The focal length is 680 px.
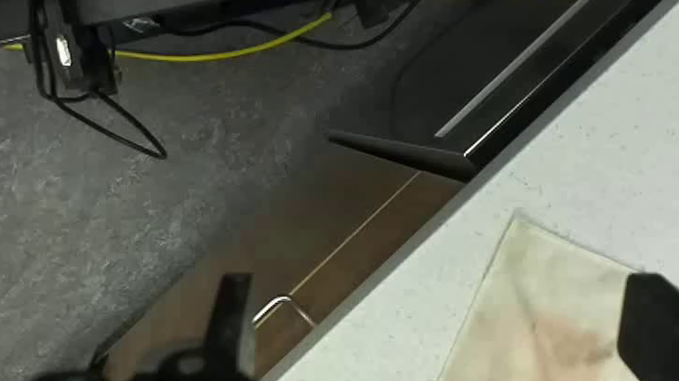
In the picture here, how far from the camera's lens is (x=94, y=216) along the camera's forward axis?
53.08 inches

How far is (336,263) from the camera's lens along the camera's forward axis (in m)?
0.631

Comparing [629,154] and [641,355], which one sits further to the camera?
[629,154]

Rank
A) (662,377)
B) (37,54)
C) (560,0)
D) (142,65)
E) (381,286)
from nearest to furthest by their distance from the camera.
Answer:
(662,377)
(37,54)
(381,286)
(560,0)
(142,65)

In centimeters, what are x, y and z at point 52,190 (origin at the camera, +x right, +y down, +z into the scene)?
(-57.2, -0.1, 132.8)

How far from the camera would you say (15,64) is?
4.207 feet

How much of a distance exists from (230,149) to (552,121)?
0.946 metres

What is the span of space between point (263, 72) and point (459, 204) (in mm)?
919

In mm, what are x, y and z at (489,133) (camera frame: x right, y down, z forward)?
(117, -45, 541)

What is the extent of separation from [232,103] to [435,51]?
0.413 meters

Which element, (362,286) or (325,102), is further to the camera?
(325,102)

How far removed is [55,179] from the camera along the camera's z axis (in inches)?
52.21

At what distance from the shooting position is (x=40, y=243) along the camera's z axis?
1.341 metres

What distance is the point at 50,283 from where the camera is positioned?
1.356m

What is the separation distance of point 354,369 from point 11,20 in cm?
33.4

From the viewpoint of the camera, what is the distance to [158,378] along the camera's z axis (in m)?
0.111

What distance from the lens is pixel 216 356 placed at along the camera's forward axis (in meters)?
0.118

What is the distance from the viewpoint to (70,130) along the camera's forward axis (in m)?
1.317

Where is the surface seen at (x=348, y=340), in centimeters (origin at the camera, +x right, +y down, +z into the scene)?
(0.6, 10.8, 48.9)

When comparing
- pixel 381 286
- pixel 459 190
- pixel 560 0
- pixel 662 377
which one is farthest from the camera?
pixel 560 0

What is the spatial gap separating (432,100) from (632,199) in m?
0.340

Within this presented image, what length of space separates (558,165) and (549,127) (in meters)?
0.028

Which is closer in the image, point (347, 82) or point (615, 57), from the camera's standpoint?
point (615, 57)
